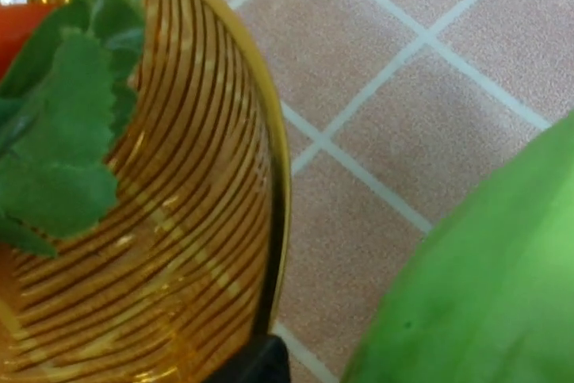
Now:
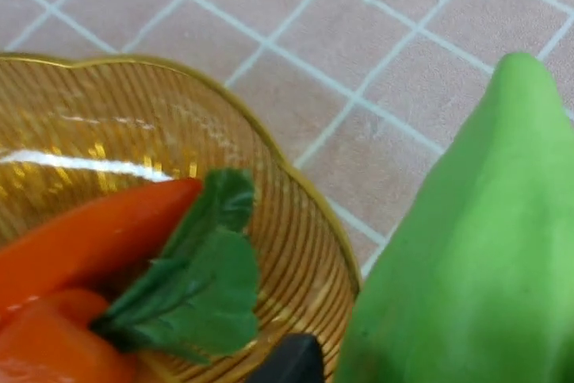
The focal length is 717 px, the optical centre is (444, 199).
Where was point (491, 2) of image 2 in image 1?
out of view
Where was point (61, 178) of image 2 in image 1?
out of view
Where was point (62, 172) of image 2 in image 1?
out of view
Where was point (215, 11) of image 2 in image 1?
out of view
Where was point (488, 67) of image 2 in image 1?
out of view
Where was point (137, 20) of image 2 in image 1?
out of view
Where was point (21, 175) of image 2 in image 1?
out of view
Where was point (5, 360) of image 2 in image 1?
out of view
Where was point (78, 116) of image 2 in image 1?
out of view
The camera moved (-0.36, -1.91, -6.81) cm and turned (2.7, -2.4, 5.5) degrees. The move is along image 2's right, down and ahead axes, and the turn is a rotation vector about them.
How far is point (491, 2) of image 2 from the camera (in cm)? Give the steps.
Match in image 1: out of view, so can't triangulate
Depth ≈ 28.3 cm
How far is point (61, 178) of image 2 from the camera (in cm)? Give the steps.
Match in image 1: out of view, so can't triangulate
Depth ≈ 25.7 cm
